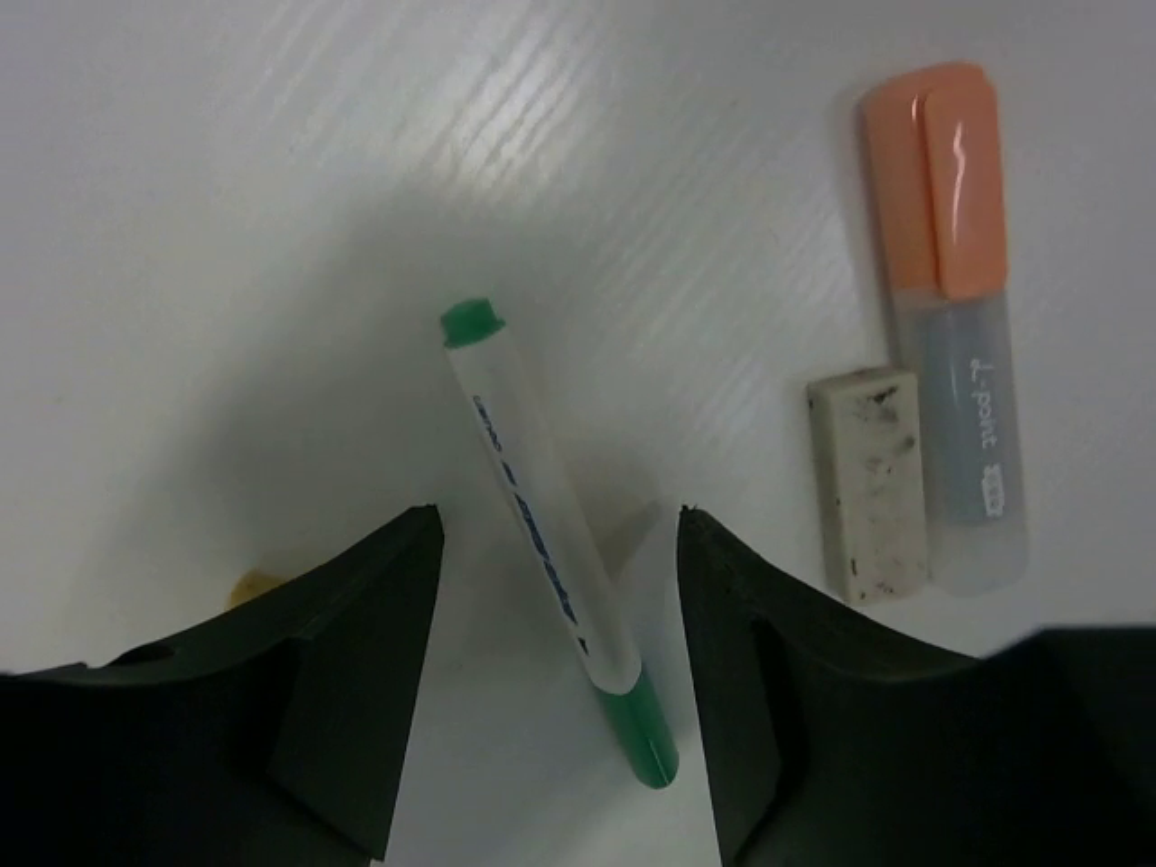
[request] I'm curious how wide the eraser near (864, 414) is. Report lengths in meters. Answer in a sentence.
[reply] The real width of the eraser near (864, 414) is roughly 0.023 meters.
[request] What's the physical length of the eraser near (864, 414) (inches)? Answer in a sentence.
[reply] Physically, the eraser near (864, 414) is about 2.1 inches in length.
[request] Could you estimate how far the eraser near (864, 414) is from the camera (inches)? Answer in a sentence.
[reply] Looking through the camera, the eraser near (864, 414) is about 6.0 inches away.
